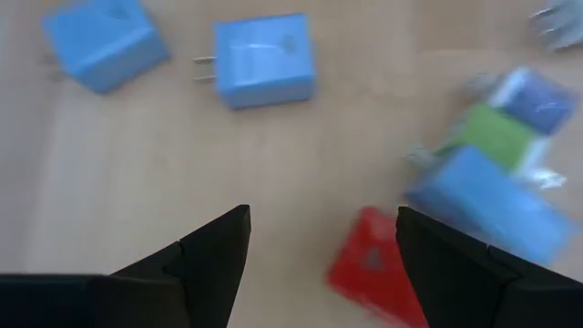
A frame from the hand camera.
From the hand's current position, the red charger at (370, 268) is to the right.
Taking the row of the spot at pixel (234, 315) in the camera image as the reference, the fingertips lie above it.
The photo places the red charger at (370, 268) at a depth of 156mm.
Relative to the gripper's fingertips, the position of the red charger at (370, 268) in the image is lower.
